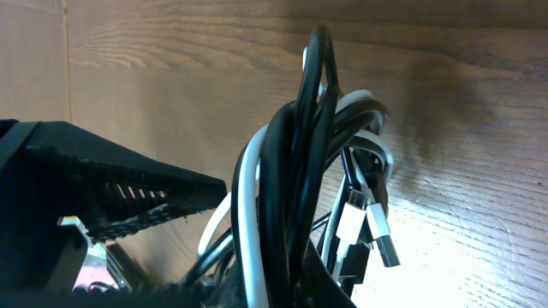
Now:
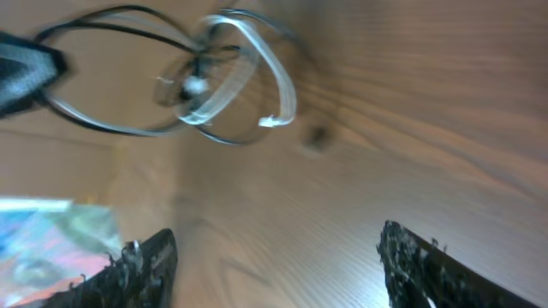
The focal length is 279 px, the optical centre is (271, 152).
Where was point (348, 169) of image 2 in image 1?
hidden
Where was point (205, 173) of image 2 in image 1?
[166, 152]
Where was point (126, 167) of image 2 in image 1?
hidden
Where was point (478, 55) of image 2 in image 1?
out of view
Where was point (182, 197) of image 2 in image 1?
hidden
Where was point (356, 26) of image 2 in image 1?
out of view
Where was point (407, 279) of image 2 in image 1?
on the gripper
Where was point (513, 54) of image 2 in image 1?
out of view
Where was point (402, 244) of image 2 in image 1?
on the gripper
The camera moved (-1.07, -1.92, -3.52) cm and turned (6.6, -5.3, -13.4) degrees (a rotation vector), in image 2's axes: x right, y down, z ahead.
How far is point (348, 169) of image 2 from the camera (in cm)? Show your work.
Match in image 1: hidden, so can't triangulate
Depth by eye ≈ 26.5 cm
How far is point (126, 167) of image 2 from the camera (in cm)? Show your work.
Match in image 1: hidden, so can't triangulate
Depth by eye ≈ 82.7 cm
